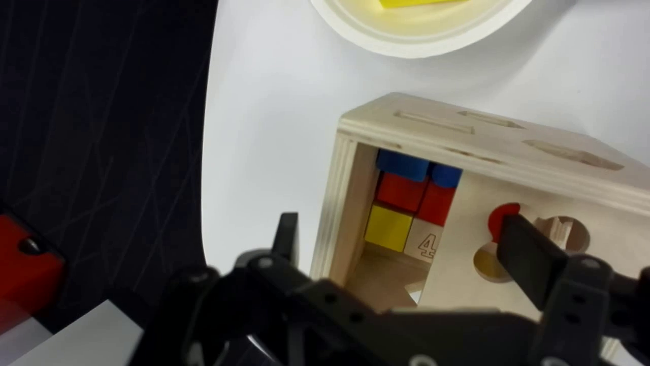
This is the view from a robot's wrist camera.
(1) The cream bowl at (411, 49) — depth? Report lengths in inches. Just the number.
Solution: 8.6
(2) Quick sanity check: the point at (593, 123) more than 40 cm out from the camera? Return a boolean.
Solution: False
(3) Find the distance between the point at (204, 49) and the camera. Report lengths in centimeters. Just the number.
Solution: 110.5
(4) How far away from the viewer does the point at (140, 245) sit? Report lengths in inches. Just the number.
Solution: 56.2
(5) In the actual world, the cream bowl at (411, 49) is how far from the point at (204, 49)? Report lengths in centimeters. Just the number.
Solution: 103.0
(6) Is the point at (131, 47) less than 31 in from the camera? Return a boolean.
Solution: False
